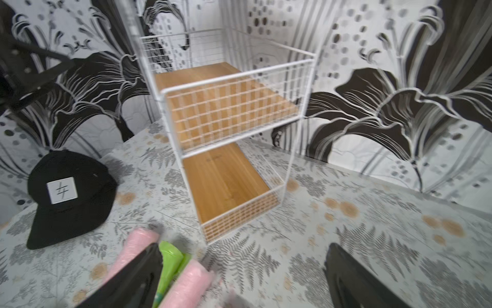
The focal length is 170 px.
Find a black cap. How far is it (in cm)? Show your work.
Position in the image: (74, 209)
Edge pixels: (71, 238), (72, 152)
Span in the image = sqrt((72 - 71)**2 + (238 - 152)**2) = 86 px
Actual span ~ 20.1 cm
Distance = focal length * actual span / span in the image = 170 * 20.1 / 86 = 39.7 cm
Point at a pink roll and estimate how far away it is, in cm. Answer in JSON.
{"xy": [183, 296], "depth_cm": 27.6}
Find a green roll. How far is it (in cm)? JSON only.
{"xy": [173, 257], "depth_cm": 32.0}
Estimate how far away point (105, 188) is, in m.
0.454
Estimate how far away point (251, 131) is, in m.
0.234
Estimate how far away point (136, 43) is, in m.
0.617
